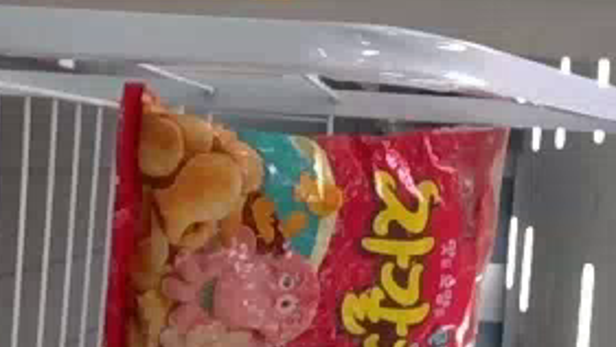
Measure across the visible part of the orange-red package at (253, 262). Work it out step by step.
Actual span ≈ 20.6 cm
Endpoints: (112, 246), (477, 289)
Span in the image = √((477 − 112)² + (289 − 246)²) = 368 px
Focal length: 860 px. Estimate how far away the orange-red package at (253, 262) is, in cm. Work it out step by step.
Depth = focal length × actual span / span in the image = 860 × 20.6 / 368 = 48.1 cm
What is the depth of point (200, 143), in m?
0.43
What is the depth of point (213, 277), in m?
0.43
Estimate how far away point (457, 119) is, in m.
0.51
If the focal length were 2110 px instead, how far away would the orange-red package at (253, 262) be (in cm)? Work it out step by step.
Depth = focal length × actual span / span in the image = 2110 × 20.6 / 368 = 118.1 cm
